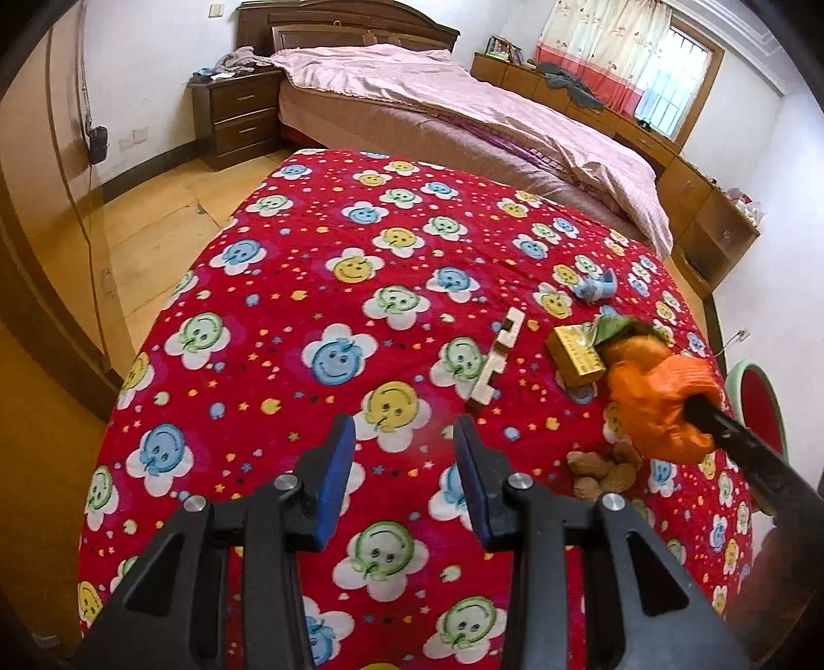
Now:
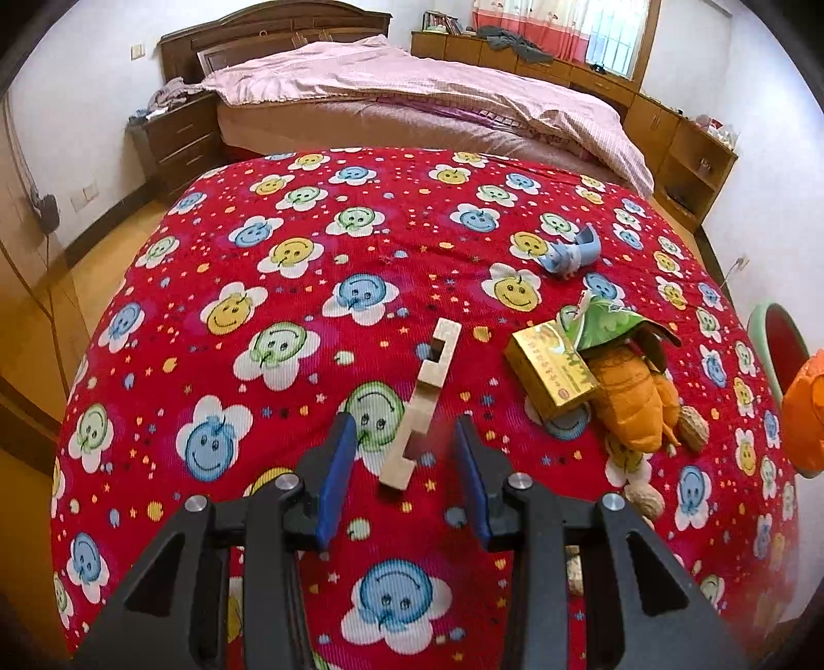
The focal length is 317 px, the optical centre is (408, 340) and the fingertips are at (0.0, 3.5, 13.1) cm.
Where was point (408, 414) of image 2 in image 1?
[490, 360]
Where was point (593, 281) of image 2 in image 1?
[606, 310]
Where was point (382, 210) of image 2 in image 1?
[465, 224]
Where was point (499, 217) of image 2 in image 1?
[547, 250]
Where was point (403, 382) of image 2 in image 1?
[484, 343]
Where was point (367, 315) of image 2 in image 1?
[458, 296]
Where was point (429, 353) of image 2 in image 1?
[500, 329]
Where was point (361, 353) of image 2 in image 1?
[458, 318]
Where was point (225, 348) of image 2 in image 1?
[353, 293]
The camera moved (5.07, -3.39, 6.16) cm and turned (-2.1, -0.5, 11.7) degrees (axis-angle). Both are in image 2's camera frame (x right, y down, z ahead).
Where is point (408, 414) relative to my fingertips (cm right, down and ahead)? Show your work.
Match in image 1: (490, 360)
Lens distortion: small
With the camera's turn undone = (490, 360) rotated by (2.1, 0.5, -11.7) degrees = (494, 331)
Disparity in x = 494 - 408 = 86 px
Pixels from centre = 494 - 408 = 86 px
Depth = (focal length × move right - pixels from centre × move ahead) / disparity = (317 × 5.07 - 86 × 6.16) / 86 = (1607.19 - 529.76) / 86 = 1077.43 / 86 = 12.5 cm
Right of the camera = (x - centre x) × depth / focal length = (408 - 408) × 12.5 / 317 = 0.0 cm
Down from the camera = (y - centre y) × depth / focal length = (414 - 340) × 12.5 / 317 = 2.9 cm
From the fingertips = (right, down, depth) - fingertips = (0.0, 2.9, 12.5) - (0.0, 3.5, 13.1) = (0.0, -0.6, -0.6) cm
Would closing now pinch that exact spot? yes
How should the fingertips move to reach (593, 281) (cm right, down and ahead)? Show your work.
Match in image 1: (606, 310)
Lens distortion: too large to triangulate
Depth ≈ 19.1 cm
Right of the camera ≈ 12.8 cm
Down from the camera ≈ -4.1 cm
From the fingertips = (right, down, depth) - fingertips = (12.8, -4.1, 19.1) - (0.0, 3.5, 13.1) = (12.8, -7.6, 6.0) cm
Would closing now pinch that exact spot? no
